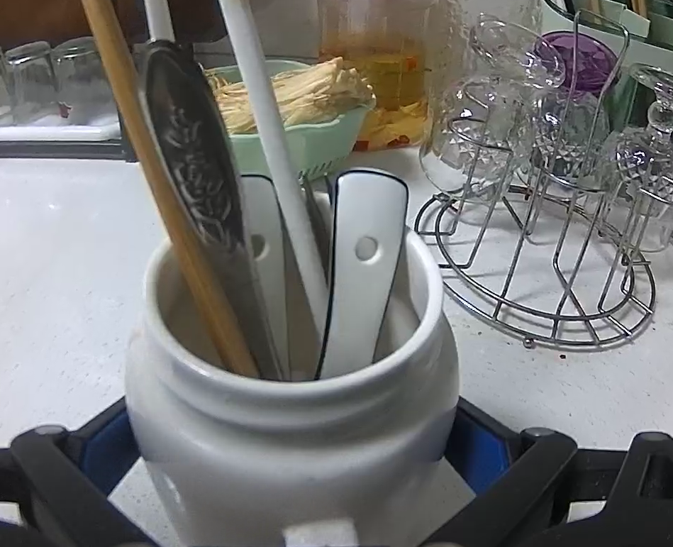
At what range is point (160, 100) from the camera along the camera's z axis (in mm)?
88

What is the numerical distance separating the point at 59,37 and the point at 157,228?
0.880 ft

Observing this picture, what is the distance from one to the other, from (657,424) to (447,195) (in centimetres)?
21.8

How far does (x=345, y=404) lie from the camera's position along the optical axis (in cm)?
8.5

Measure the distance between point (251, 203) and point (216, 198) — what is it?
1.8 centimetres

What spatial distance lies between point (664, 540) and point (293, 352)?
0.09m

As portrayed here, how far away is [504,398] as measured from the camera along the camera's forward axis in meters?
0.24

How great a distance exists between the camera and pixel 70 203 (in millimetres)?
357

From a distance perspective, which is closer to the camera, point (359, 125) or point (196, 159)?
point (196, 159)

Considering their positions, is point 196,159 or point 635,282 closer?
point 196,159

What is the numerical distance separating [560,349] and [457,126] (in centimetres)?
14.5

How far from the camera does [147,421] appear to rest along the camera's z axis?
0.09m

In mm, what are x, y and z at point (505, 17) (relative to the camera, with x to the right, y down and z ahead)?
(132, -193, 351)

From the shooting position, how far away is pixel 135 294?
284 millimetres

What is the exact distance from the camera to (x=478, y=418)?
106mm

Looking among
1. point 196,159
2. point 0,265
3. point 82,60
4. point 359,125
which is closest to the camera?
point 196,159

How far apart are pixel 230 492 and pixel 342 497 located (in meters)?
0.02

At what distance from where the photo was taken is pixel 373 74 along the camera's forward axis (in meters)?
0.40

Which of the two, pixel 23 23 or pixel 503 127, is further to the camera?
pixel 23 23

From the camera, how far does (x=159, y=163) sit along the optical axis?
0.09 m

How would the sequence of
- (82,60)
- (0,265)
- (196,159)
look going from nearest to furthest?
(196,159) → (0,265) → (82,60)

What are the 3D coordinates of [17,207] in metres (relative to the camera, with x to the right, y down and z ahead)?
(-0.247, -0.052, 0.353)

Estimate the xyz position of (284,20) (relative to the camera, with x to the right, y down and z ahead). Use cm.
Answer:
(-4.8, -25.4, 48.2)
